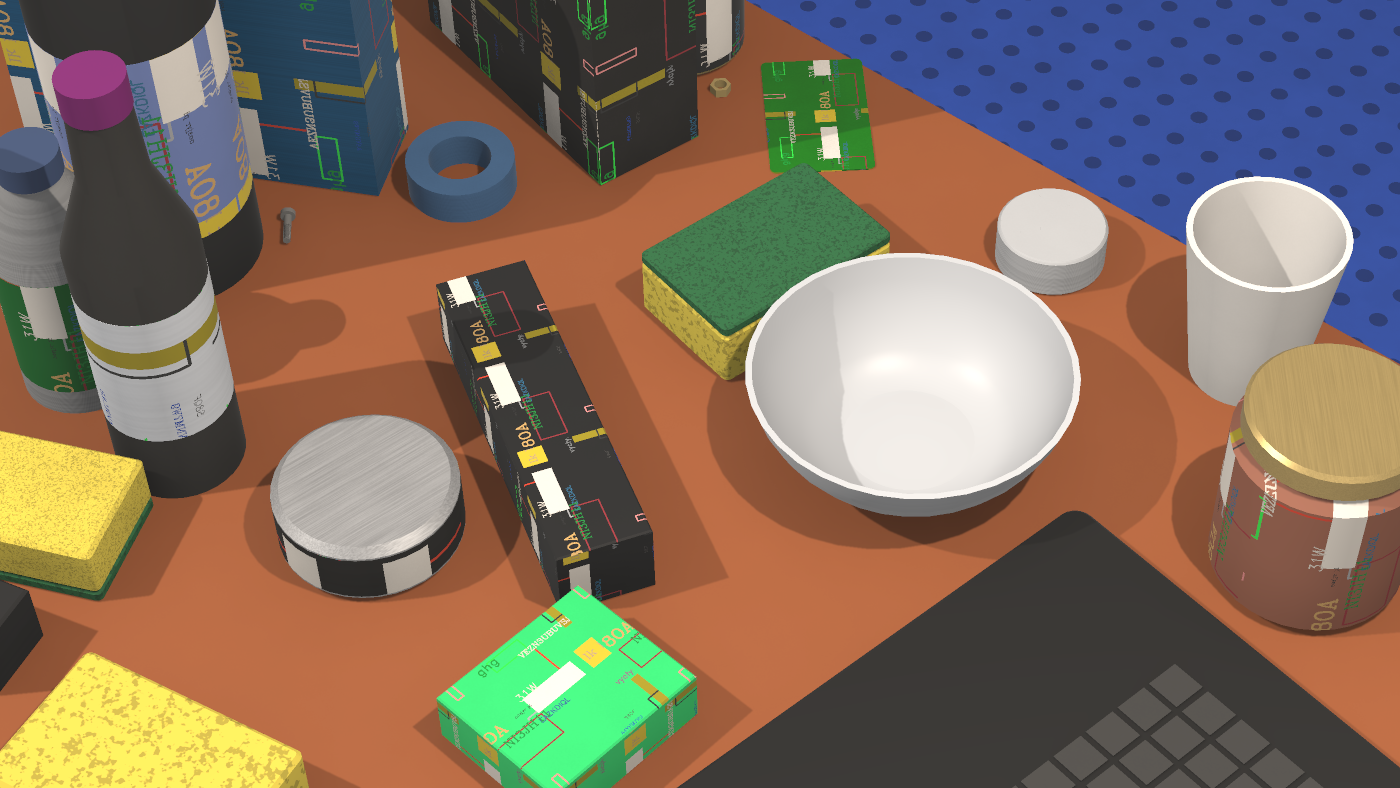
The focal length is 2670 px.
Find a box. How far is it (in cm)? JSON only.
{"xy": [545, 435], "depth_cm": 120.1}
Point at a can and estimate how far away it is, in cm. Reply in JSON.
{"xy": [368, 505], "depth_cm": 118.1}
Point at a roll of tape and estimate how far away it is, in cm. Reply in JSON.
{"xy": [466, 192], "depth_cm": 133.8}
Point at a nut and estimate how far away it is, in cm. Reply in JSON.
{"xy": [722, 90], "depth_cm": 140.7}
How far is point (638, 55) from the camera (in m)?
1.32
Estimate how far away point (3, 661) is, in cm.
115.3
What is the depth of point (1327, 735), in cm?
111.7
